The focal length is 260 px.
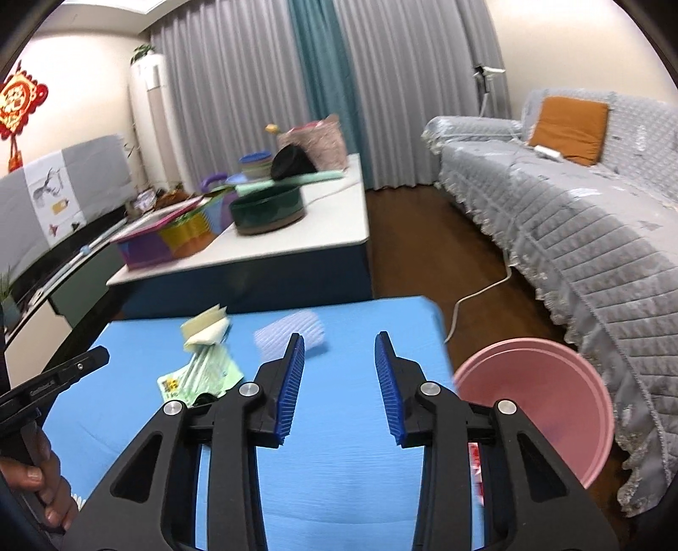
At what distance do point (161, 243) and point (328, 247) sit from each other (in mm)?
322

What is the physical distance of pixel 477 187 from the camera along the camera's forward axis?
0.995m

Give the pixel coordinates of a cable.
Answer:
(479, 293)

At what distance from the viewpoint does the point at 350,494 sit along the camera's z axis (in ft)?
0.551

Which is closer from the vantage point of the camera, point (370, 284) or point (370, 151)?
point (370, 284)

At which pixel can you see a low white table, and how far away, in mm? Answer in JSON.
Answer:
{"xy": [297, 237], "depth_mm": 392}

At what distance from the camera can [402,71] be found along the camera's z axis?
5.085ft

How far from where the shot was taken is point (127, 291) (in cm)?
43.2

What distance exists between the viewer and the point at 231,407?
0.209 feet

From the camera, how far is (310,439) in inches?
8.77

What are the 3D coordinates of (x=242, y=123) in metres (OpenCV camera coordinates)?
(-0.830, -1.326, 1.840)

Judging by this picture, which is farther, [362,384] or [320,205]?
[320,205]

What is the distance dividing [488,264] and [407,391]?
108.2 centimetres

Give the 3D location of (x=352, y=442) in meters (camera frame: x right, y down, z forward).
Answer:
(0.013, 0.158, 0.215)

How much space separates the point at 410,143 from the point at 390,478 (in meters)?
2.200

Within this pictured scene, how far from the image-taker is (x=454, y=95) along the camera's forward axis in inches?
63.77

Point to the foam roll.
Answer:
[293,333]

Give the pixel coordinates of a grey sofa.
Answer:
(572, 221)

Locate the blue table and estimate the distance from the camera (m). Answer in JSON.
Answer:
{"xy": [339, 488], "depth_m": 0.175}

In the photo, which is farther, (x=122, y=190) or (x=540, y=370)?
(x=122, y=190)

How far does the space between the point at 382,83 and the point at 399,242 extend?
4.642 feet

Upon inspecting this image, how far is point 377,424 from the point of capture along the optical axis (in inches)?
8.91

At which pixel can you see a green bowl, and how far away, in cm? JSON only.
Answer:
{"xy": [269, 210], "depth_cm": 41.9}
